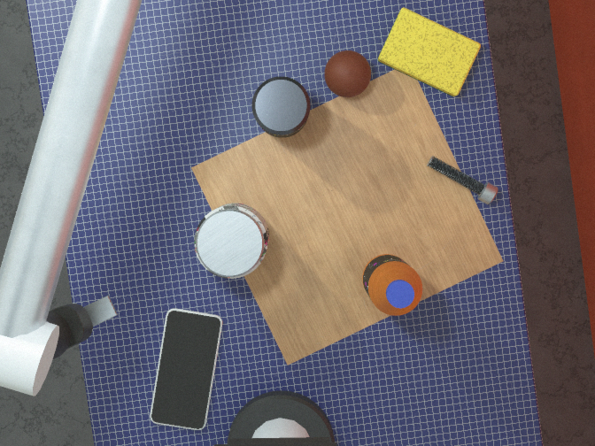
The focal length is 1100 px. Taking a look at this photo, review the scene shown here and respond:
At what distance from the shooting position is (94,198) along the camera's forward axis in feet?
4.470

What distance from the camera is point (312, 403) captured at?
4.458 feet

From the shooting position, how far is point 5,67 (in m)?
2.017

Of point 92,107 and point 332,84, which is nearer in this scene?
point 92,107

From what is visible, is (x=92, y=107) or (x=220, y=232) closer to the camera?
(x=92, y=107)

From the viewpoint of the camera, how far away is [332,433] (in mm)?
1346

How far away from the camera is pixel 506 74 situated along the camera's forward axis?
6.635 feet

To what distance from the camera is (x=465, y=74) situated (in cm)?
133.0

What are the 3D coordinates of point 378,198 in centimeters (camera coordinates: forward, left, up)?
(136.4, -10.1, 3.0)

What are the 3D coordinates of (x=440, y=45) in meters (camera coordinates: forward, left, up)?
(1.328, -0.173, 0.215)

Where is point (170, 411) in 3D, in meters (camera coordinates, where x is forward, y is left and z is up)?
(1.368, 0.158, -0.235)

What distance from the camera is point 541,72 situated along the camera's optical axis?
79.62 inches

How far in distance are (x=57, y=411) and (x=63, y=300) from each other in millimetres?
209

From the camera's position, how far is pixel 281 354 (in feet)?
4.505

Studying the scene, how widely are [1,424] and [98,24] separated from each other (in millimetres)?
1358

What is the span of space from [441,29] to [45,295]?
631 millimetres

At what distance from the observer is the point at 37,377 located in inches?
36.71

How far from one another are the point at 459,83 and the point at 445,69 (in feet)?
0.080

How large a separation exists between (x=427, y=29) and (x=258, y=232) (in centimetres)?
32.9

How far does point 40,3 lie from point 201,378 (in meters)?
0.502
